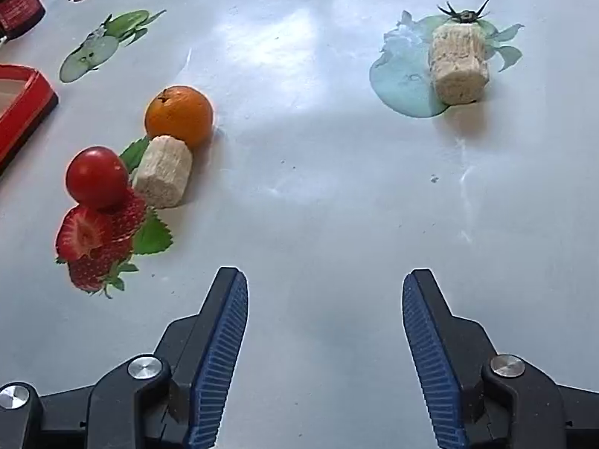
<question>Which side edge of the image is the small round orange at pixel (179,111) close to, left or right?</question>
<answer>left</answer>
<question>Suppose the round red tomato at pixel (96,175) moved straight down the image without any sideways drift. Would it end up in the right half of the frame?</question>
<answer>no</answer>
